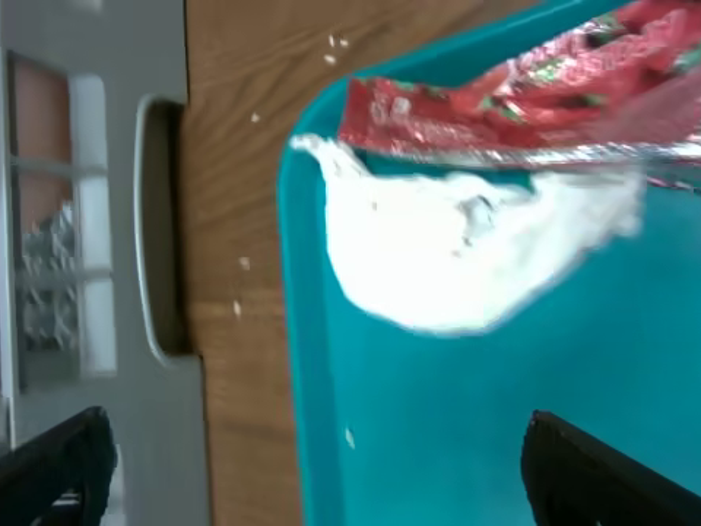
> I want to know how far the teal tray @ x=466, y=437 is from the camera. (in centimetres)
Close to 20.0 cm.
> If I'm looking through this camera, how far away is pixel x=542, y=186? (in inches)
Roughly 6.5 in from the viewpoint.
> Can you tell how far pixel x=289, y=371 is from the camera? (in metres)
It's 0.248 m away.
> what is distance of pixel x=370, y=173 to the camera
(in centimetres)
It's about 20.8 cm away.
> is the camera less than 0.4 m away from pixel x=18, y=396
Yep
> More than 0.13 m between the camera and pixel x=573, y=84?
Yep
